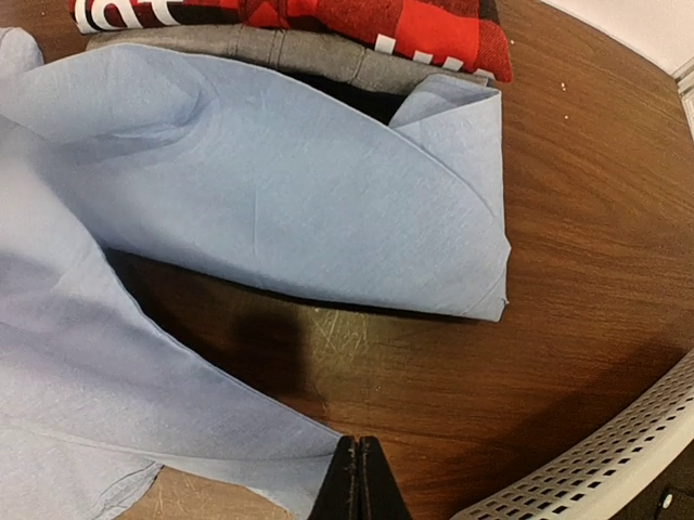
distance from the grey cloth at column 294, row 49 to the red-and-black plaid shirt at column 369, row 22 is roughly 2in
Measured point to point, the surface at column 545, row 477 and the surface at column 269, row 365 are 7in apart.
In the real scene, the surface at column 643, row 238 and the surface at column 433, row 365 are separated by 8in, point to point.
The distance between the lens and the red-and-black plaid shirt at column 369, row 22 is 5in.
